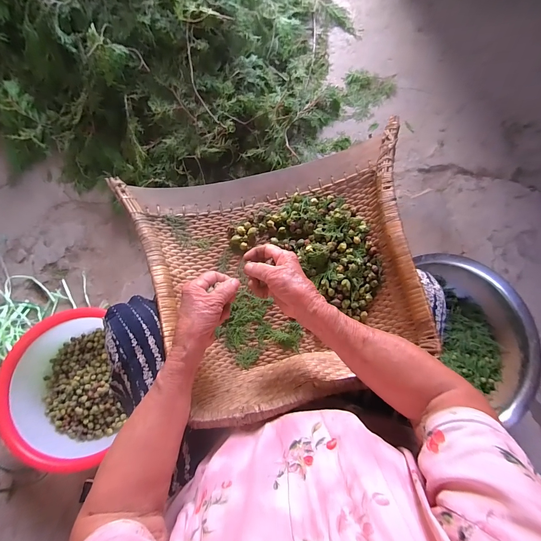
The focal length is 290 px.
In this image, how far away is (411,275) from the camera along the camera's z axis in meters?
0.43

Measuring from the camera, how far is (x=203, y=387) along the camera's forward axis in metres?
0.45

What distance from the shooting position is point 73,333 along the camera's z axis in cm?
79.7

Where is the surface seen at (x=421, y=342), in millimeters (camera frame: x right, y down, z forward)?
(214, 102, 406)

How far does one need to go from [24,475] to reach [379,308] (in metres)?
0.96

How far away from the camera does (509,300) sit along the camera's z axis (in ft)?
2.48

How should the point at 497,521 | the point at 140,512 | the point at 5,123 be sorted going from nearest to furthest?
the point at 497,521 < the point at 140,512 < the point at 5,123

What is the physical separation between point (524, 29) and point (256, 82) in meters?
1.17

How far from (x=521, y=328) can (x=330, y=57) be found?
106.5cm

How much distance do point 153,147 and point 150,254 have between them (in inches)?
21.47

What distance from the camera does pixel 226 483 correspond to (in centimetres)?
32.5

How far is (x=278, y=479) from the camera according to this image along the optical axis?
31.6 cm

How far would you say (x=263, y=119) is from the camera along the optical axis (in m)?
0.89

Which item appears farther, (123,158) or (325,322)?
(123,158)

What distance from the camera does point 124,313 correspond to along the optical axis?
0.41 metres

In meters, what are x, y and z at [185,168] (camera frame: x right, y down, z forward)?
(-0.258, -0.308, 0.864)

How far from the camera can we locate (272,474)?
1.047 ft

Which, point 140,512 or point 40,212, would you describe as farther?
point 40,212

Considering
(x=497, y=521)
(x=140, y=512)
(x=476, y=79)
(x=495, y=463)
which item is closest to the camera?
(x=497, y=521)

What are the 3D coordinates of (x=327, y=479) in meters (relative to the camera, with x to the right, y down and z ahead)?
(0.059, 0.215, 0.295)

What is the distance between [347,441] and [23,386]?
0.81 meters

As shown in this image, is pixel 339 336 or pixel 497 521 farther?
pixel 339 336

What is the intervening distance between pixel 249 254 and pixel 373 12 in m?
1.26
